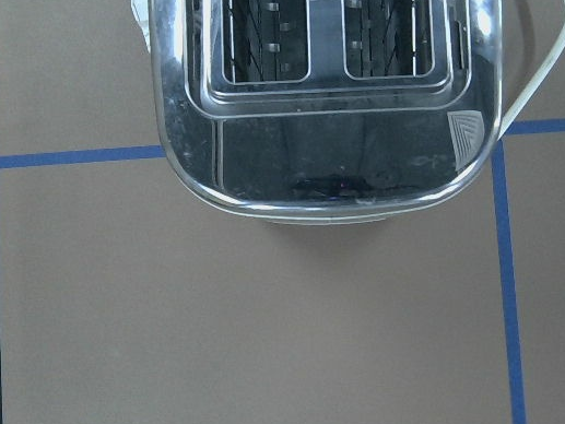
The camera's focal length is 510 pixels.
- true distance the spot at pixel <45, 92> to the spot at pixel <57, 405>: 25.2 cm
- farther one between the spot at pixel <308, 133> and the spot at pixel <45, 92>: the spot at pixel <45, 92>
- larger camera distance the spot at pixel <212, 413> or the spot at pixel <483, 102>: the spot at pixel <212, 413>
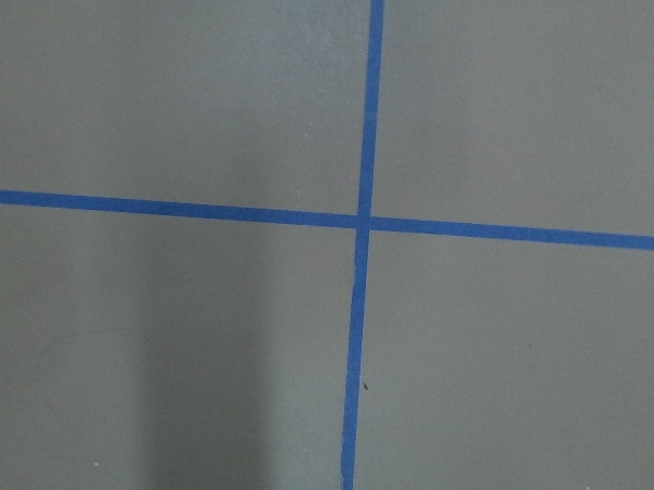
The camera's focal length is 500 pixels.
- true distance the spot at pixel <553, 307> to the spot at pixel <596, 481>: 13.4 cm
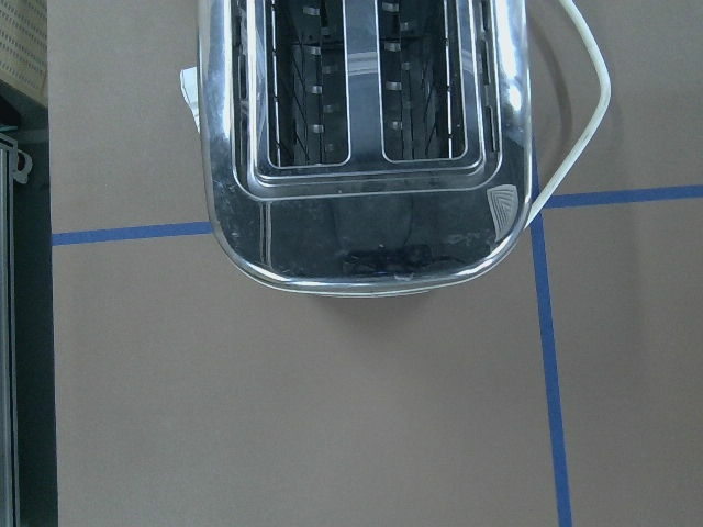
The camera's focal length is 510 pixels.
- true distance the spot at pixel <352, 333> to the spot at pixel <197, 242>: 14.8 cm
